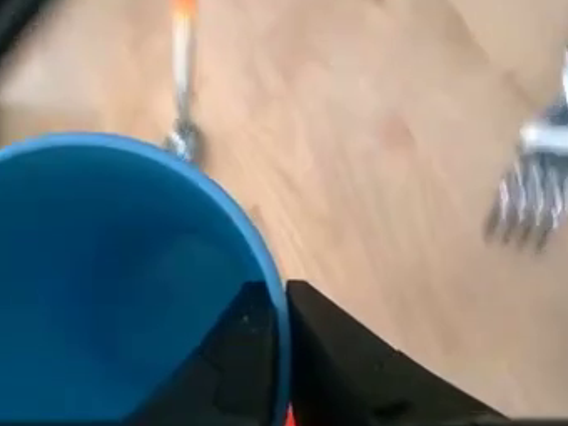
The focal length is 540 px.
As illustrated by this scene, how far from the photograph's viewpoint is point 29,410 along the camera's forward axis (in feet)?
0.40

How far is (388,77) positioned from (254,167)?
0.292 feet

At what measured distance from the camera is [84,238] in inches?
5.18

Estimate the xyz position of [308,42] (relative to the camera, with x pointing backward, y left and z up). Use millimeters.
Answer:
(-304, -13, 95)

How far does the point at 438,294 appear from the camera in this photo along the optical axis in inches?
9.80

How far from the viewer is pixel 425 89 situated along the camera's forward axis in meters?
0.26

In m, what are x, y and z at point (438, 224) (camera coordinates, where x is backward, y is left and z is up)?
(-0.253, -0.069, -0.005)

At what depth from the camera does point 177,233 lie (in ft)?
0.47

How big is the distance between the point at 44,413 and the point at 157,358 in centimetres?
3.4

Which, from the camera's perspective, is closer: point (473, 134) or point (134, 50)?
point (473, 134)

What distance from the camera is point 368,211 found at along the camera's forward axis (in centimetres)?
27.2

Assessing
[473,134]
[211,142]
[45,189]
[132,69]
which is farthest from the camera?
[132,69]

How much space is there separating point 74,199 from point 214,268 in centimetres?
4.3

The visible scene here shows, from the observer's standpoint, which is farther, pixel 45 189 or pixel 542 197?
pixel 542 197

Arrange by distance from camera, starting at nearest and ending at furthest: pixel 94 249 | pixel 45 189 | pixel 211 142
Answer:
pixel 45 189
pixel 94 249
pixel 211 142

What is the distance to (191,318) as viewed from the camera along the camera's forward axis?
14.8cm

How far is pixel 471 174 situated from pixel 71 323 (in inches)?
7.18

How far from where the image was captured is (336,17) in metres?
0.29

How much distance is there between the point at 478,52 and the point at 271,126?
0.11 metres

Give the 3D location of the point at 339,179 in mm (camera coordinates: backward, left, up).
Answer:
(-283, -28, 17)

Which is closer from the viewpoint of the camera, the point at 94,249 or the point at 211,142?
the point at 94,249

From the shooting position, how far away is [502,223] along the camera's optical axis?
238 mm

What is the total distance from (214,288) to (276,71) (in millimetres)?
197
